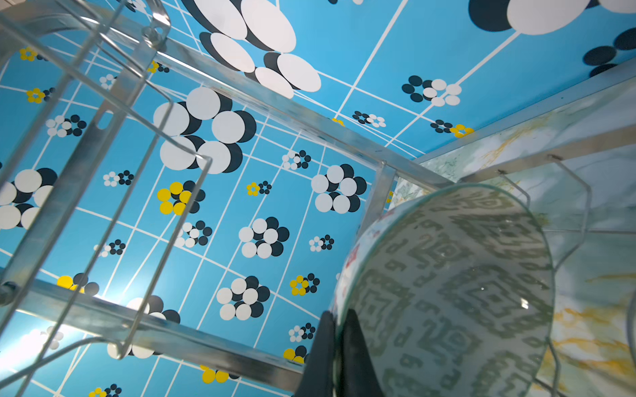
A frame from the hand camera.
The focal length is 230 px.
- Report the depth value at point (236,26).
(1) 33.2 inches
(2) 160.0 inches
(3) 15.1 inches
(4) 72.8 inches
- (3) 15.1 inches
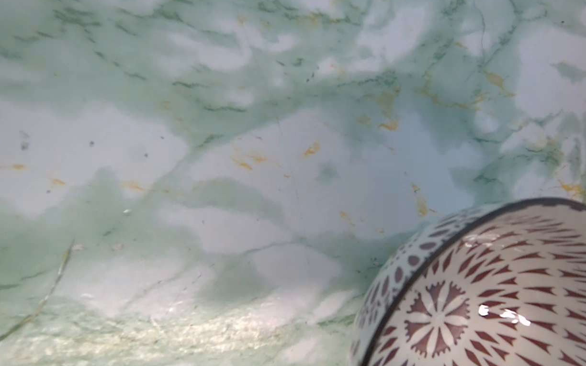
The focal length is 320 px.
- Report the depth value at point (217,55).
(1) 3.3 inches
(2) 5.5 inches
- (2) 5.5 inches
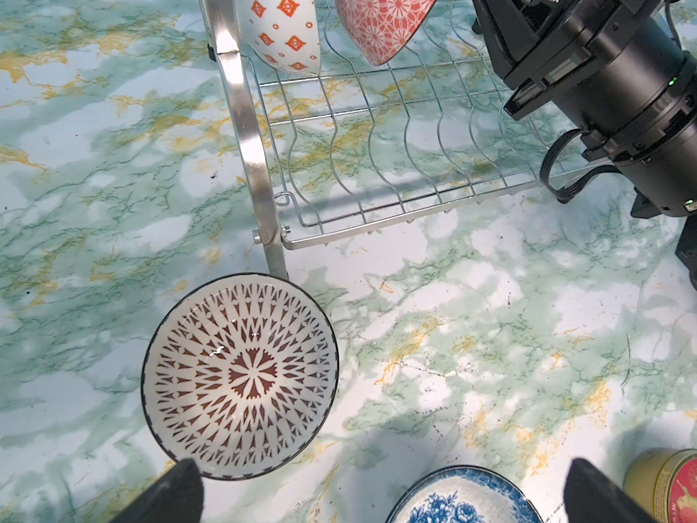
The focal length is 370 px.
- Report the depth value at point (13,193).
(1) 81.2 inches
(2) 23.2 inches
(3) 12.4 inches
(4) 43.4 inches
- (3) 12.4 inches
